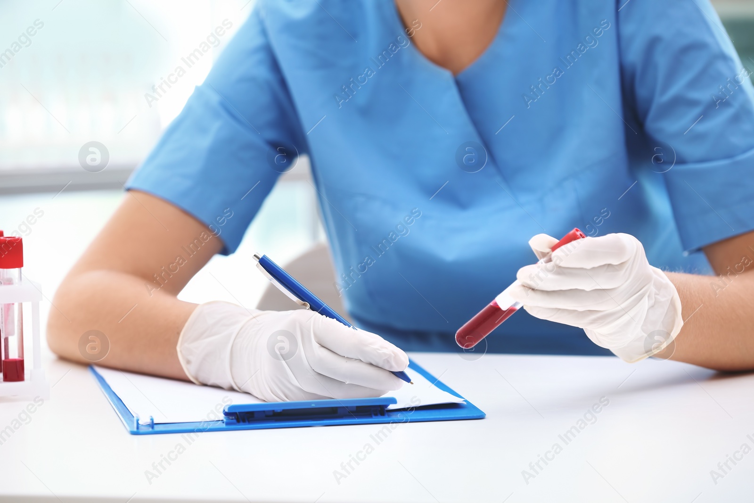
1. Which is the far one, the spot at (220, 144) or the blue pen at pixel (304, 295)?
The spot at (220, 144)
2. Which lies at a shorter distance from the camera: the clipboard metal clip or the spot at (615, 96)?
The clipboard metal clip
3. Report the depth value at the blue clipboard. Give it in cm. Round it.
58 cm
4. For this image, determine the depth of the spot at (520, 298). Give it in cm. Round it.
59 cm
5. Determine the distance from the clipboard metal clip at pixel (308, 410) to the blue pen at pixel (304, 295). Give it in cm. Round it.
8 cm
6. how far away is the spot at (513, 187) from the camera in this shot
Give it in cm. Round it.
84 cm
